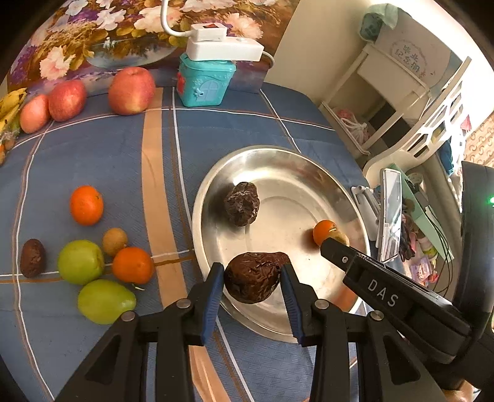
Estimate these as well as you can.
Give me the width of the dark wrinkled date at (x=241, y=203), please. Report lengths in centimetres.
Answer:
Maybe 3.6 centimetres.
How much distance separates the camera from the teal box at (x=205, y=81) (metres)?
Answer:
Roughly 0.226 metres.
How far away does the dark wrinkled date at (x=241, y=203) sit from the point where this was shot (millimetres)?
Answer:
Somewhere near 182 millimetres.
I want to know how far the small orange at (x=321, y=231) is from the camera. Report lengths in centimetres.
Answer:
21.6 centimetres, roughly.
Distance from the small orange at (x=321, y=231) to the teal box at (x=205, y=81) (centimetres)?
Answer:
They're about 26.8 centimetres apart.
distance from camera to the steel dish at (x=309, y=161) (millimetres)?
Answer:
Somewhere near 251 millimetres.
